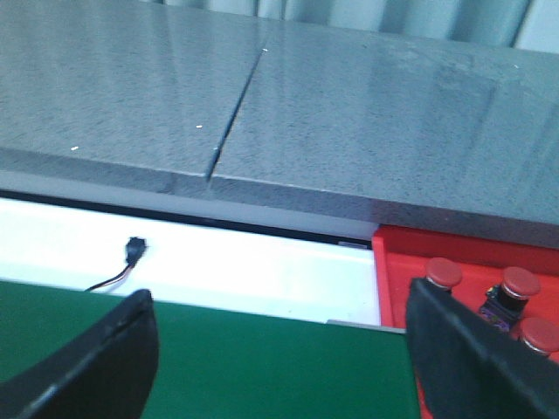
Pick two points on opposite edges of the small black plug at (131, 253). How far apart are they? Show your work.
True size ≈ 3.4 cm
Edges: (127, 263), (140, 238)
Size in the image = √((140 - 127)² + (263 - 238)²) = 28 px
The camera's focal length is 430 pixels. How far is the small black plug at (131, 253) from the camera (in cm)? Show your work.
Depth = focal length × true size / size in the image = 430 × 3.4 / 28 = 52.2 cm
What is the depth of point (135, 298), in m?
0.10
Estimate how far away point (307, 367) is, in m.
0.36
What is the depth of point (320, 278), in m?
0.53
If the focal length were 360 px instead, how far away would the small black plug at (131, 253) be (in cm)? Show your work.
Depth = focal length × true size / size in the image = 360 × 3.4 / 28 = 43.7 cm
